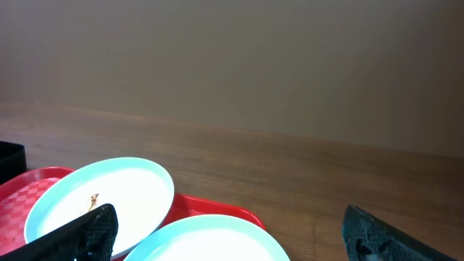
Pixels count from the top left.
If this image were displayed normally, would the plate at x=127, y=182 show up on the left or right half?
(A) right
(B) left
(B)
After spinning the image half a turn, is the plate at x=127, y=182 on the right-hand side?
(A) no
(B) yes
(B)
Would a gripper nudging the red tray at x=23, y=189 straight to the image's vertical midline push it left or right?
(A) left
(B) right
(B)
